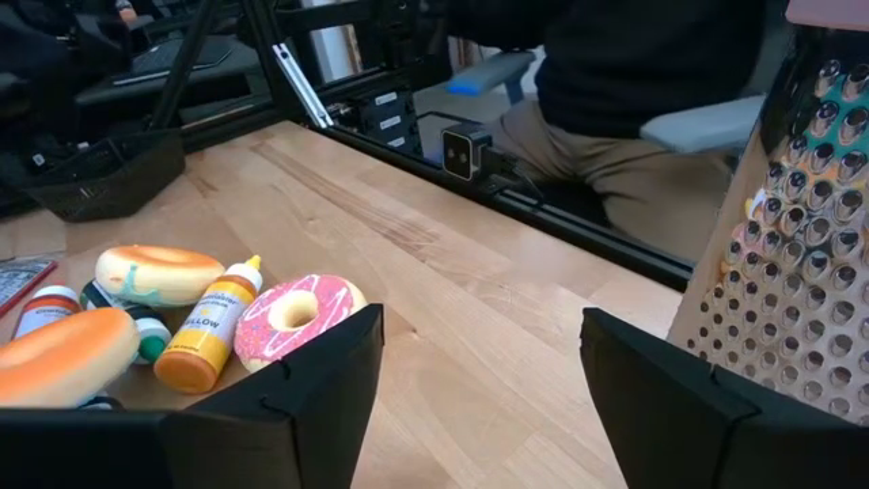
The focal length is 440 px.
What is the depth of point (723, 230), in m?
0.163
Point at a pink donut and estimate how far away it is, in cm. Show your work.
Position in the image: (303, 306)
Opposite edges: (233, 348), (345, 281)
Span in pixels = sqrt((345 - 233)^2 + (348 - 281)^2) = 131 px
Physical span ≈ 7.8 cm
Distance from the camera = focal length * physical span / span in pixels = 440 * 7.8 / 131 = 26.2 cm
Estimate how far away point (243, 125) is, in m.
0.693
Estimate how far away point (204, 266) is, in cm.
32.3
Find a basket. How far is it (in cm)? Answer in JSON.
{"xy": [116, 175], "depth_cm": 49.1}
